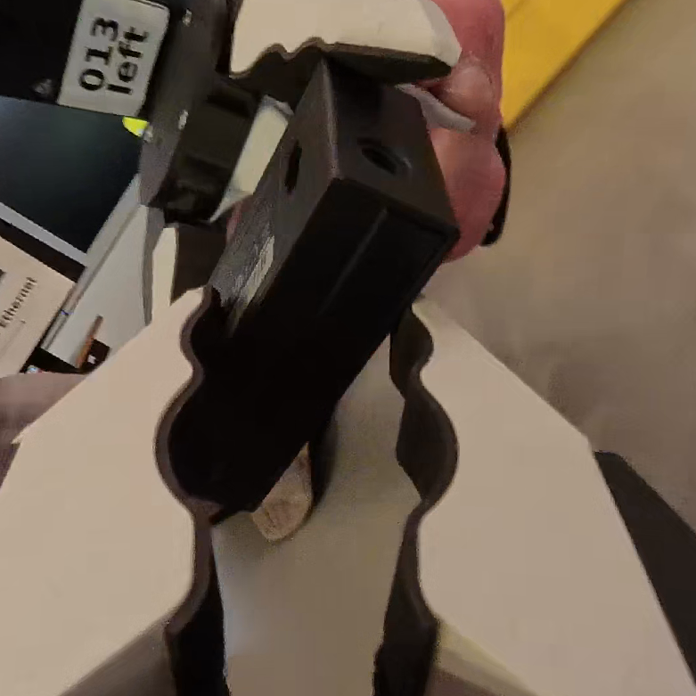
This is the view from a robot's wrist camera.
Prompt: Tell me the depth offset from the switch seen at (316, 282) to the spot at (54, 231). Use millimeters. Leave out the unit.
Response: 3693

Prompt: Could you figure out which of the spot at (522, 77) and the spot at (28, 117) is farther away?
Response: spot at (28, 117)

Prompt: What's the distance from my viewpoint to the spot at (468, 300)? Use millimeters. Leave out the unit.
Response: 412

